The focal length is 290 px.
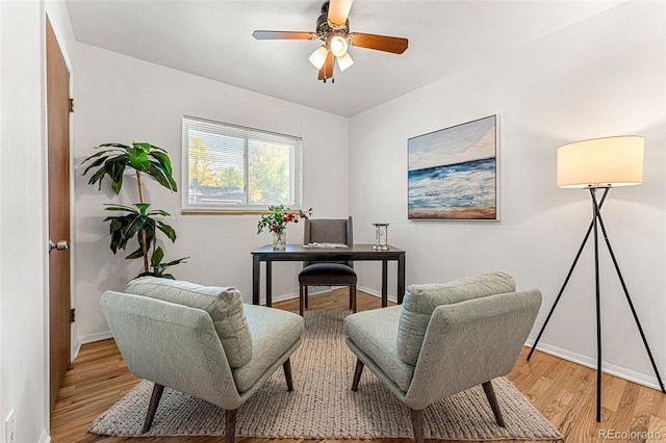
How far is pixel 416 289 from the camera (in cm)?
117

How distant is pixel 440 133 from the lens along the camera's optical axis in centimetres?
303

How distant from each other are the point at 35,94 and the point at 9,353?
42.7 inches

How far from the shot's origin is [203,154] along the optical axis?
3.10 metres

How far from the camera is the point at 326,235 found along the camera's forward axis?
3.29 meters

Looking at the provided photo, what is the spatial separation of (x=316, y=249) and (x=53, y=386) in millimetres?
1871

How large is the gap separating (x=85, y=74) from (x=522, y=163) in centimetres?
377

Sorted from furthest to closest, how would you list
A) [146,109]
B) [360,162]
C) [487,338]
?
1. [360,162]
2. [146,109]
3. [487,338]

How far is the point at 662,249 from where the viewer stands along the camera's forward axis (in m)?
1.82

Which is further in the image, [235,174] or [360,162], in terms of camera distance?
[360,162]

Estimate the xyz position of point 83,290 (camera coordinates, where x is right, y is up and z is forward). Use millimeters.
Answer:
(-2096, -582, 2408)

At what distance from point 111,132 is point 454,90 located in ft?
10.7

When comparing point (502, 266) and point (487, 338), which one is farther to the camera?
point (502, 266)

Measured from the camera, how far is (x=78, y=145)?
237 centimetres

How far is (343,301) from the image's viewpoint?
140 inches

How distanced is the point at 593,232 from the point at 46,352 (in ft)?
11.0

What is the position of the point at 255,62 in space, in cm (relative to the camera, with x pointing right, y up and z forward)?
(-73, 150, 270)

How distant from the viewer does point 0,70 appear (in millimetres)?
944

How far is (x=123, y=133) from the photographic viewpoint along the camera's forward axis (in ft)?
8.52

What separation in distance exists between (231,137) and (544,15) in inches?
118

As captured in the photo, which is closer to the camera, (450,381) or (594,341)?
(450,381)

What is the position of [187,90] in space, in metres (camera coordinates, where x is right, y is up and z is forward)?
(-1.49, 1.34, 2.94)

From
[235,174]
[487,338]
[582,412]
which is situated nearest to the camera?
[487,338]
